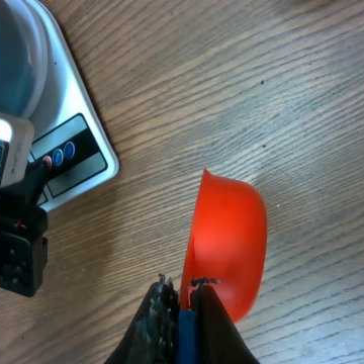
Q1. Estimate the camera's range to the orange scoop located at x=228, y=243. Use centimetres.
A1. ~12.3 centimetres

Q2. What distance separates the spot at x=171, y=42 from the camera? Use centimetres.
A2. ~28.7 centimetres

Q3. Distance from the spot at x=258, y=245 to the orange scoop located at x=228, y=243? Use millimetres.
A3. ~15 millimetres

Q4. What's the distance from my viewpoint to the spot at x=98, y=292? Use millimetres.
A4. ~320 millimetres

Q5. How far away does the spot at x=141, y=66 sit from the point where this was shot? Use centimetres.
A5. ~29.7 centimetres

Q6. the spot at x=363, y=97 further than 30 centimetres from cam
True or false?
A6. false

